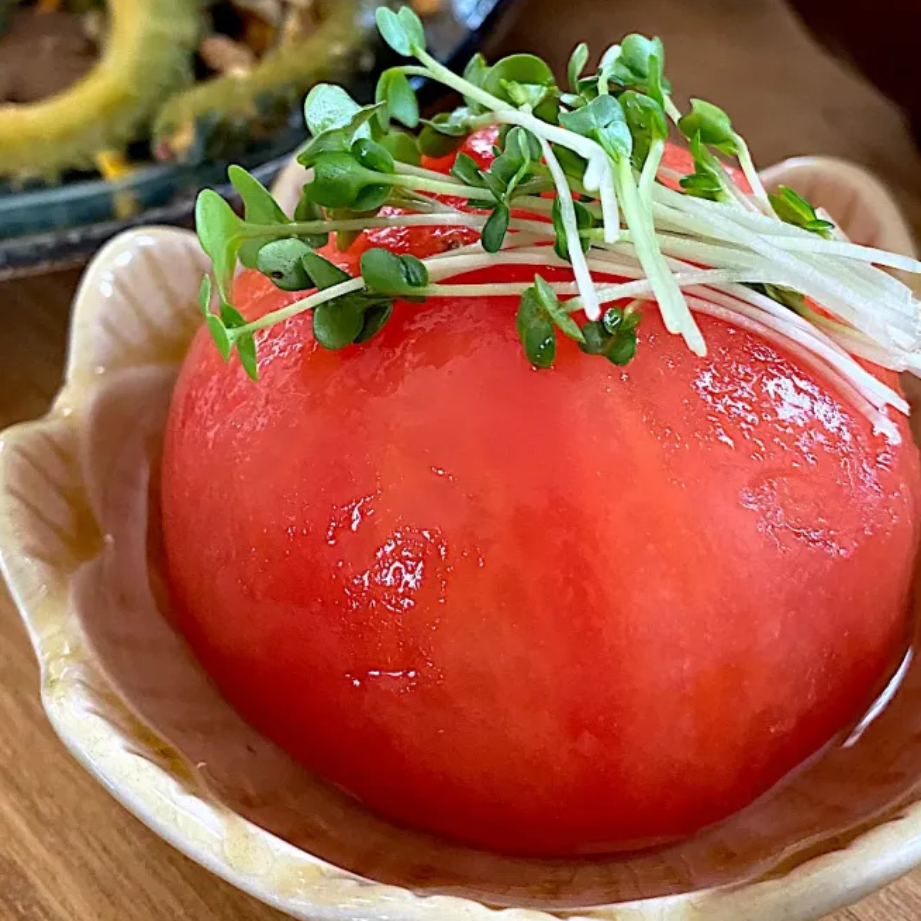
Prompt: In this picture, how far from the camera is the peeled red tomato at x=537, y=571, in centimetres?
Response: approx. 17.9 centimetres

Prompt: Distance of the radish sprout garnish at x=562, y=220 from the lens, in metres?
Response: approx. 0.183 metres

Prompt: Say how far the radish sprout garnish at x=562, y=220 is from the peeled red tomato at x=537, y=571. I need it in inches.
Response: approx. 1.3 inches

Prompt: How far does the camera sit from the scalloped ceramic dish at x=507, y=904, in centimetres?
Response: approx. 17.9 centimetres

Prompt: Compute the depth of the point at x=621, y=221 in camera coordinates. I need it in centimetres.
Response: approx. 18.7 centimetres

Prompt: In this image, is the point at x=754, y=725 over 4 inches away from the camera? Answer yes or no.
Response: yes

